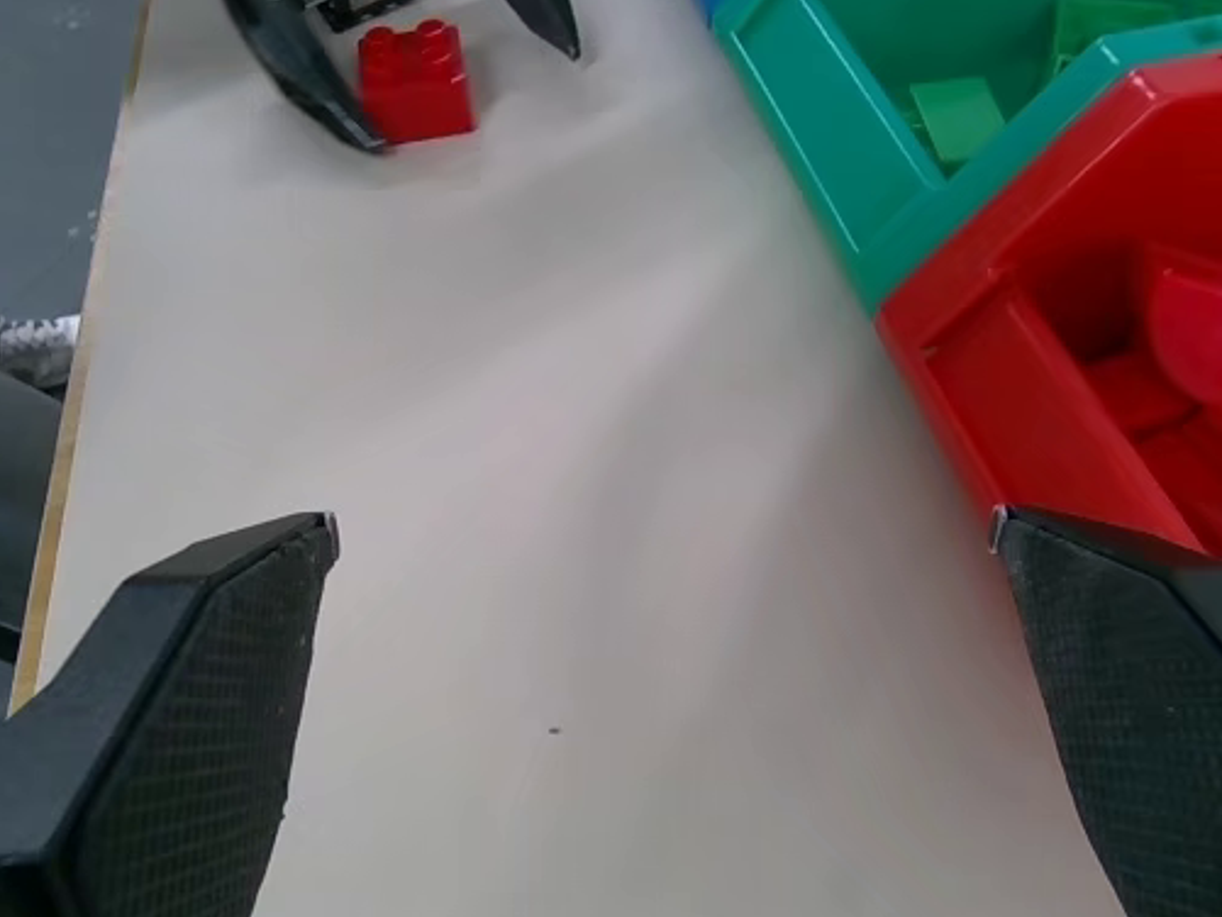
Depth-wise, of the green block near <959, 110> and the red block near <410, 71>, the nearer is the green block.
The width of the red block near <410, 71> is 3 cm.
